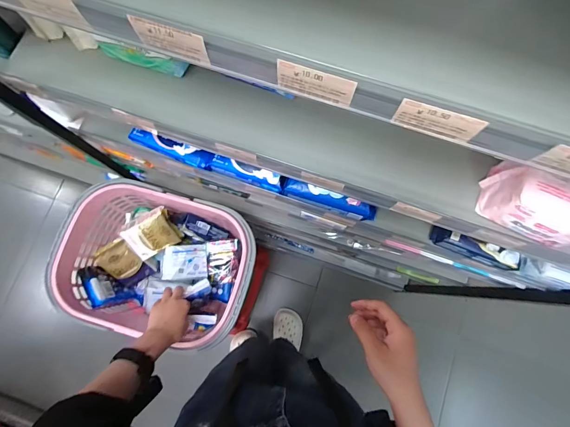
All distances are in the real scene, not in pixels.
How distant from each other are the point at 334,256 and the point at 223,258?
1.864ft

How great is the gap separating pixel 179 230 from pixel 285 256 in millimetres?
724

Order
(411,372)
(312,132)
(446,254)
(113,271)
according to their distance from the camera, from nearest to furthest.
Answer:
(411,372), (446,254), (113,271), (312,132)

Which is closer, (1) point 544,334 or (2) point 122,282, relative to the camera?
(2) point 122,282

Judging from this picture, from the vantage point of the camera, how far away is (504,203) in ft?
1.204

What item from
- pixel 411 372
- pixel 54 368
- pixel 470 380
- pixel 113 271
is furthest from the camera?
pixel 470 380

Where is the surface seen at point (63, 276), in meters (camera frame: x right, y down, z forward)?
(-0.476, 0.135, 0.721)

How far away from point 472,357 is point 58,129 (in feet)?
5.990

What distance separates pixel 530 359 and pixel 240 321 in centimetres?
132.5

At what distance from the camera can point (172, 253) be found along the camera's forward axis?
31.58 inches

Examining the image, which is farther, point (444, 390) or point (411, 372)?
point (444, 390)

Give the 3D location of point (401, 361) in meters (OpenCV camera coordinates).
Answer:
(0.142, 0.181, 0.409)

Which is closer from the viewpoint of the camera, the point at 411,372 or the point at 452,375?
the point at 411,372

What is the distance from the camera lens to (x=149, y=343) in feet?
1.903

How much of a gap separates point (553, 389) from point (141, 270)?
1789 mm

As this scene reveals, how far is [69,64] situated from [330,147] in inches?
22.51

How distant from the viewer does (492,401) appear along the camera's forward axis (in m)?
1.556

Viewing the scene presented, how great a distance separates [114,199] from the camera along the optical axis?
0.764 m

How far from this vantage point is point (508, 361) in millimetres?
1545

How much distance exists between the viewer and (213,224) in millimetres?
859

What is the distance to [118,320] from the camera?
757 mm

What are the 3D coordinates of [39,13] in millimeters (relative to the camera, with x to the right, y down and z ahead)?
(-191, -156, 261)

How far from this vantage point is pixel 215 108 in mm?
767
